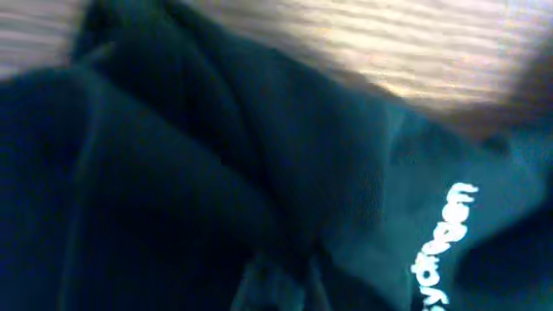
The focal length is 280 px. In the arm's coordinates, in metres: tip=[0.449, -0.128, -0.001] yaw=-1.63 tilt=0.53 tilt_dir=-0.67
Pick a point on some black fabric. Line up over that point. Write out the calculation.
Black fabric: at (194, 155)
Where the gripper would land: (269, 248)
Error right in the picture: about -0.026 m
Error up in the picture: about 0.034 m
Picture right, in the arm's axes = (cos(yaw), sin(yaw)) = (cos(-1.63), sin(-1.63)) = (-0.059, -0.998)
Picture up, in the arm's axes = (-sin(yaw), cos(yaw)) = (0.998, -0.059)
Move = error right * picture right + error up * picture up = -0.026 * (-0.059, -0.998) + 0.034 * (0.998, -0.059) = (0.035, 0.024) m
New position = tip + move = (0.449, -0.128) + (0.035, 0.024) = (0.484, -0.104) m
Distance to move = sqrt(0.035^2 + 0.024^2) = 0.042 m
Already lined up (within 0.02 m)? 0.042 >= 0.02, so no
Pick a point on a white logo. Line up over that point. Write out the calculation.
White logo: at (450, 231)
Where the gripper would land: (269, 248)
Error right in the picture: about 0.092 m
Error up in the picture: about -0.003 m
Picture right, in the arm's axes = (cos(yaw), sin(yaw)) = (cos(-1.63), sin(-1.63)) = (-0.059, -0.998)
Picture up, in the arm's axes = (-sin(yaw), cos(yaw)) = (0.998, -0.059)
Move = error right * picture right + error up * picture up = 0.092 * (-0.059, -0.998) + (-0.003) * (0.998, -0.059) = (-0.008, -0.092) m
New position = tip + move = (0.449, -0.128) + (-0.008, -0.092) = (0.441, -0.220) m
Distance to move = sqrt((-0.008)^2 + (-0.092)^2) = 0.092 m
Already lined up (within 0.02 m)? 0.092 >= 0.02, so no
